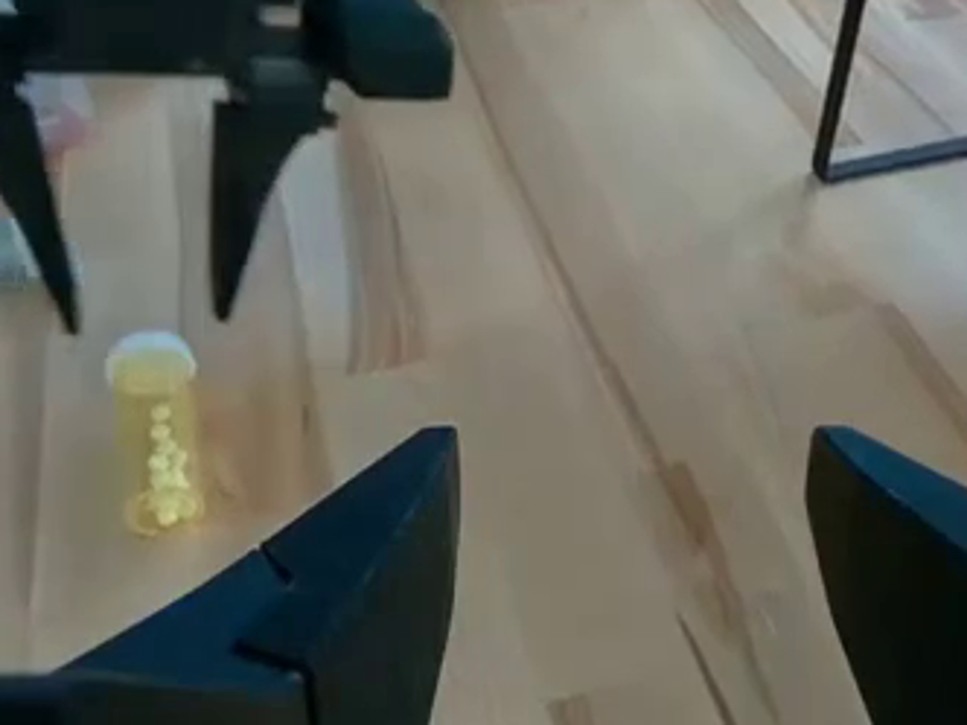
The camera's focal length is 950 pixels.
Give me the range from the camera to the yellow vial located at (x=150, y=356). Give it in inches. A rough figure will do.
Looks like 12 in.
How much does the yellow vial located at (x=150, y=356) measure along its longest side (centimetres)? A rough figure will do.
Maybe 6 cm.
